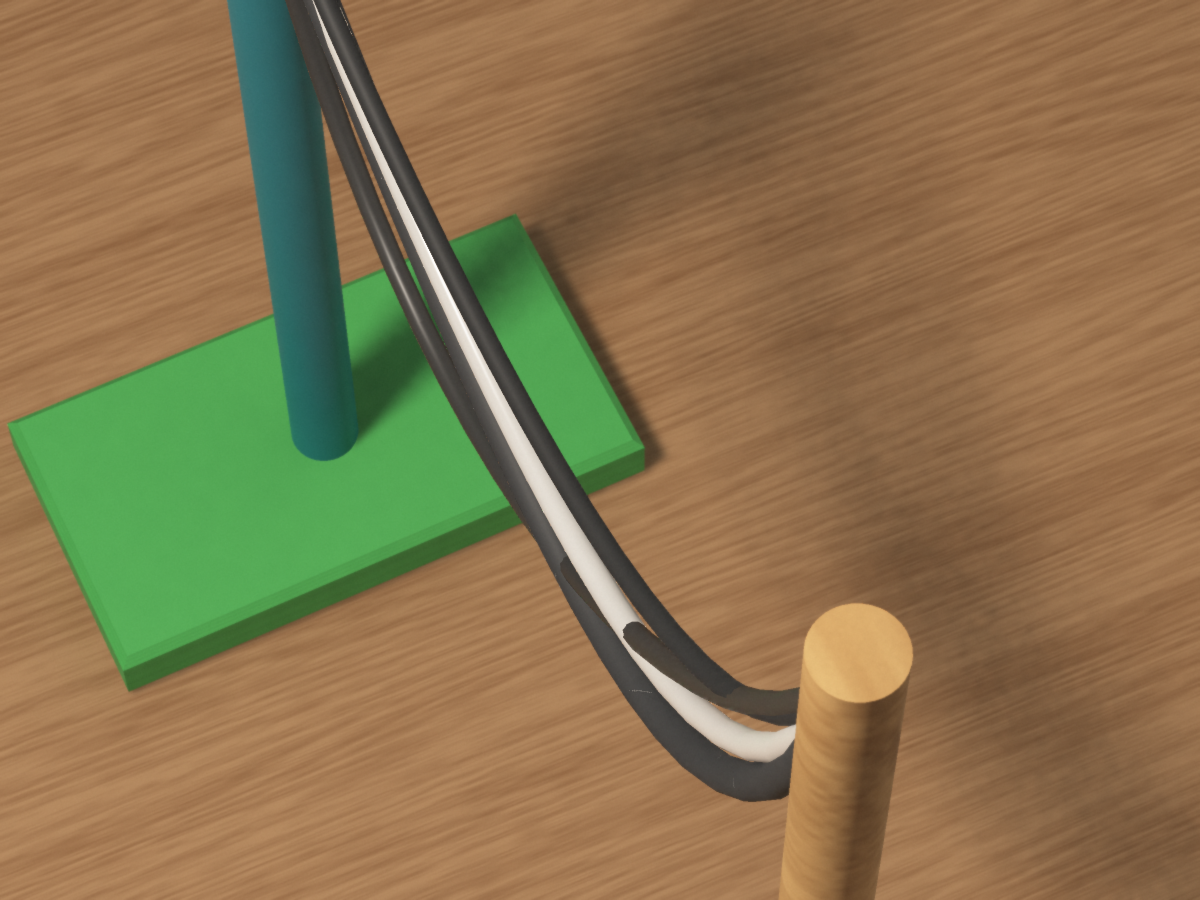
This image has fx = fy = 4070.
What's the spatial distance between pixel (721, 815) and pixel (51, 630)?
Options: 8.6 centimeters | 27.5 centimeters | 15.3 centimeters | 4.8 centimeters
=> 15.3 centimeters
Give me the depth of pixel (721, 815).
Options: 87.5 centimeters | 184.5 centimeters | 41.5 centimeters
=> 87.5 centimeters
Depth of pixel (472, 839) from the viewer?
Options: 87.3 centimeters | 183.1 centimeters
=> 87.3 centimeters
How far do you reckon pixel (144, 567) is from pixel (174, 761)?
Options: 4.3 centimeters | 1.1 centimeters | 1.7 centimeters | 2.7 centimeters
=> 4.3 centimeters
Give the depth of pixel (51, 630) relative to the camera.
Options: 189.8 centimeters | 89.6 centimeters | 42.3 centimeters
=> 89.6 centimeters
